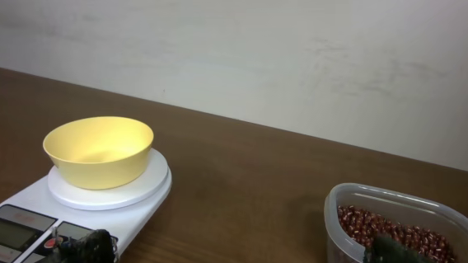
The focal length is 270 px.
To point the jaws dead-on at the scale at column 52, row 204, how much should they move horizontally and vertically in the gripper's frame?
0.22 metres left and 0.11 metres down
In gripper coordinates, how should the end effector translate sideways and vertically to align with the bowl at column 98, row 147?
0.20 metres left and 0.08 metres down
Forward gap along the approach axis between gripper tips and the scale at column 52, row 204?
0.17 metres
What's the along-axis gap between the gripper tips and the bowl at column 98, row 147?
0.26 metres
